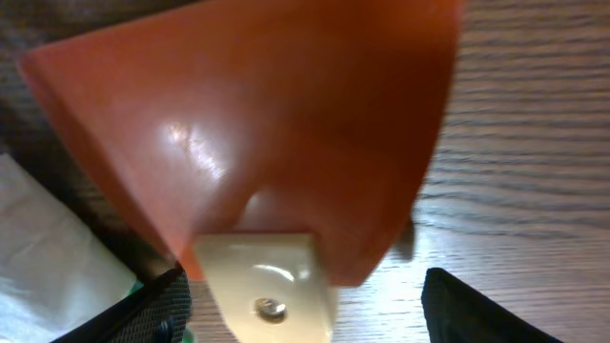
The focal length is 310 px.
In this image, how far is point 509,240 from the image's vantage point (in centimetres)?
10.9

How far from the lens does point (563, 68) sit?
0.287 ft

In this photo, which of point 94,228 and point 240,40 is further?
point 94,228

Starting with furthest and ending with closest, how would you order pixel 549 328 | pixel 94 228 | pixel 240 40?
pixel 549 328, pixel 94 228, pixel 240 40

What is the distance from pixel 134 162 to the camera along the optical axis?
0.278ft

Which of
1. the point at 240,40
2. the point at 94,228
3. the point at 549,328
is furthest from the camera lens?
the point at 549,328

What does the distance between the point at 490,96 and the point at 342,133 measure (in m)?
0.05

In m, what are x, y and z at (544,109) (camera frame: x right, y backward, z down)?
(0.073, -0.092, -0.018)

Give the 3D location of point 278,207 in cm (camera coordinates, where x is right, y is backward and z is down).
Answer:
(-0.6, -8.5, 1.0)

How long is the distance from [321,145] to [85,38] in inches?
2.65

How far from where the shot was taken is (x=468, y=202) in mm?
102

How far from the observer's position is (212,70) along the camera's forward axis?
76 millimetres

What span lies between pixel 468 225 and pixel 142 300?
3.98 inches

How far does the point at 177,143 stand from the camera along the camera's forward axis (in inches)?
3.21

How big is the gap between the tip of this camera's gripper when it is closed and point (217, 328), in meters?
0.05

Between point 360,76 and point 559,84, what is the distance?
6.1cm

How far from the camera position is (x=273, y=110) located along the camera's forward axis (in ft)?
0.26

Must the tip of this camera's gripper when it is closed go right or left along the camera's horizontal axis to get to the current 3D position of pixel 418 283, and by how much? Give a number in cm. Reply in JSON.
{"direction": "right", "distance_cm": 4.4}

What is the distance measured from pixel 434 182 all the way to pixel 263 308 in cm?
6.5

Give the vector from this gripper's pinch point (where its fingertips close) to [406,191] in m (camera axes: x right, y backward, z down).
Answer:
(0.033, -0.001, -0.028)

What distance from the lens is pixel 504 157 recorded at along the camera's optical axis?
0.318 feet

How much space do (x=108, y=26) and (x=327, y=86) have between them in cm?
5.8

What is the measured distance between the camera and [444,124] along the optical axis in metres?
0.09

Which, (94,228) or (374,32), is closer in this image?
(374,32)

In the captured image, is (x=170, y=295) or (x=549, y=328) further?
(x=549, y=328)

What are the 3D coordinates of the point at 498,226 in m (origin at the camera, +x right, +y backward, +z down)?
(0.068, -0.107, 0.019)

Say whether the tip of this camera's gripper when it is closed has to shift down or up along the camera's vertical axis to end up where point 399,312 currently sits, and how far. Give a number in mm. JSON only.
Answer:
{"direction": "down", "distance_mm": 20}
